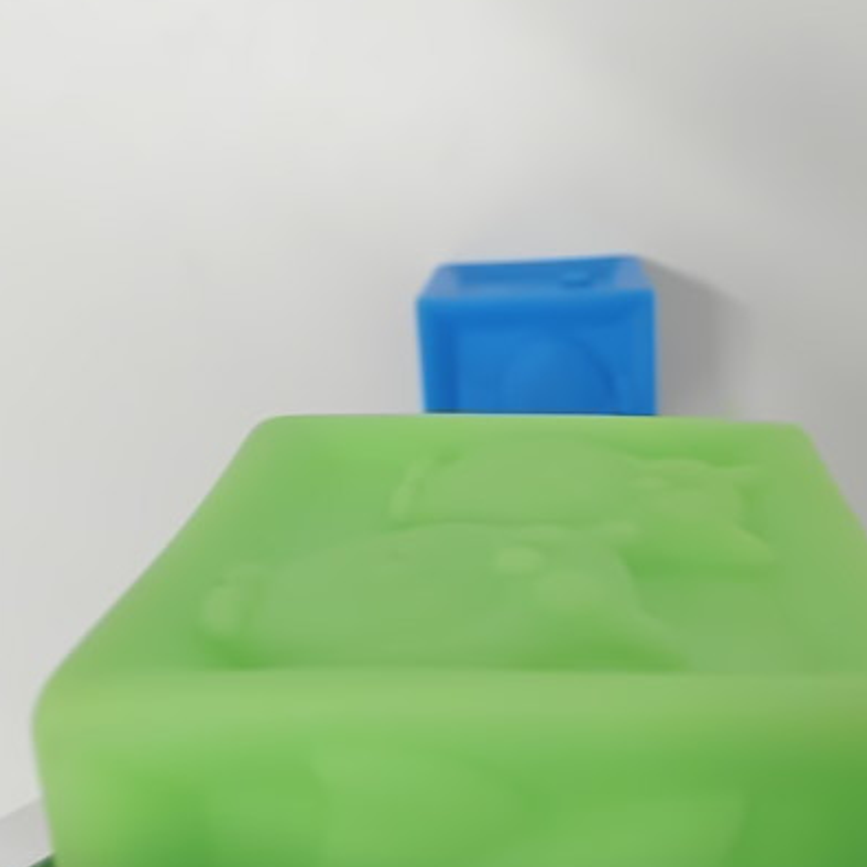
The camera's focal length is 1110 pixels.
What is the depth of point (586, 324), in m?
0.252
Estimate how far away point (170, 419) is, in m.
0.310
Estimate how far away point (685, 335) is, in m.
0.304
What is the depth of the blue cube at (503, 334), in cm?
25.0
